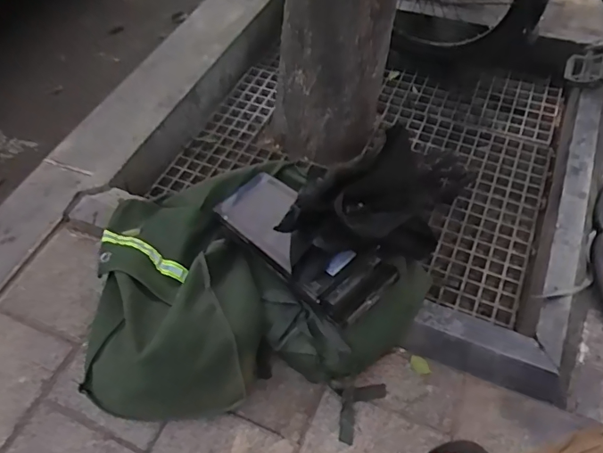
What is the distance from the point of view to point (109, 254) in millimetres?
947

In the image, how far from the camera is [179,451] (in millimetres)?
901

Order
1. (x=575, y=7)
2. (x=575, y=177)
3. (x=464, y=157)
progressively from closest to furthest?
(x=575, y=177) < (x=464, y=157) < (x=575, y=7)

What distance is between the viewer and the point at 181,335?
0.80 m

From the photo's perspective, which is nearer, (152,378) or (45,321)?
(152,378)

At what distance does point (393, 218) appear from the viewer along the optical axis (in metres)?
0.83

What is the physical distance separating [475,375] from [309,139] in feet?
2.32

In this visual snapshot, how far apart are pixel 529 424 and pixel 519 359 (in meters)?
0.12

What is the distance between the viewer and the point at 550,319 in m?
0.96

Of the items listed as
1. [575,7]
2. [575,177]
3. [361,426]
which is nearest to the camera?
[361,426]

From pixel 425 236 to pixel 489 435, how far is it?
1.262 ft

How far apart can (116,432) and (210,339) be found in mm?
289

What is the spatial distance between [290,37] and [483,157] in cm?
59.9

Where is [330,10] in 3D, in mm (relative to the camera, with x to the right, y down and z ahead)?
(62, -459, 1051)

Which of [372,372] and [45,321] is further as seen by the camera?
[45,321]

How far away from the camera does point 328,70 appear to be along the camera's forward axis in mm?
1159

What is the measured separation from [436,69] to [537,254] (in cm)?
75.6

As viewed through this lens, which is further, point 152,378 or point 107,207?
point 107,207

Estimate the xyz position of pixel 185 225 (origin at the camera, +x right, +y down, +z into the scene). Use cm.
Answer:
(-24.3, -0.3, 103.4)

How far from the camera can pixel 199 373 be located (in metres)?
0.81

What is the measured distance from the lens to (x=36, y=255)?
1.19 metres

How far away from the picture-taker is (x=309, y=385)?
0.95 m

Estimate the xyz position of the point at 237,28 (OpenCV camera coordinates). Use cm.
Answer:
(-20.0, -62.3, 155.3)
